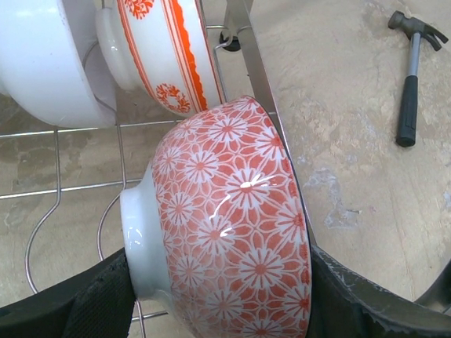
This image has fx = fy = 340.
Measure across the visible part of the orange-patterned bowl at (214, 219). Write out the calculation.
True size ~ 6.4 cm
Opposite edges: (126, 255), (305, 216)
Size in pixels = sqrt((305 - 126)**2 + (255 - 216)**2) = 183 px
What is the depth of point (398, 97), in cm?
34.4
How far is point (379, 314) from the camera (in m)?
0.075
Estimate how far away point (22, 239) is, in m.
0.230
